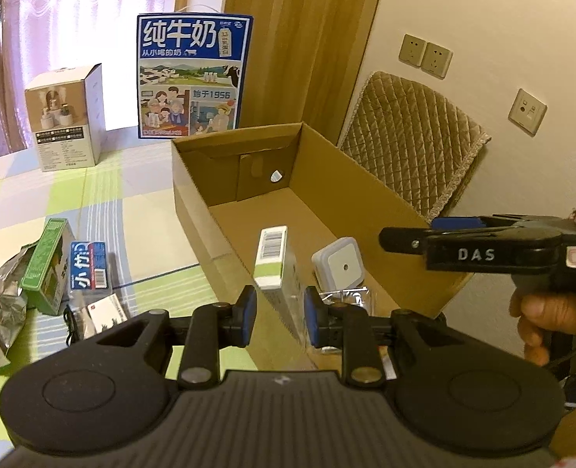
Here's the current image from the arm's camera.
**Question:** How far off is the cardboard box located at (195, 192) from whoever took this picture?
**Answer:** Somewhere near 27.9 cm.

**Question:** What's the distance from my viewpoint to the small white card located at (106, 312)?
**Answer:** Roughly 26.6 cm from the viewpoint.

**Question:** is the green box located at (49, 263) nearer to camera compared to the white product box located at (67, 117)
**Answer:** yep

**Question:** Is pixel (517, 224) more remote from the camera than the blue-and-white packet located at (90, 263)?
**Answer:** nope

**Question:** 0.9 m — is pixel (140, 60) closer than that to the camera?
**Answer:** yep

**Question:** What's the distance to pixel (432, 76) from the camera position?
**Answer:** Estimated at 65.6 cm.

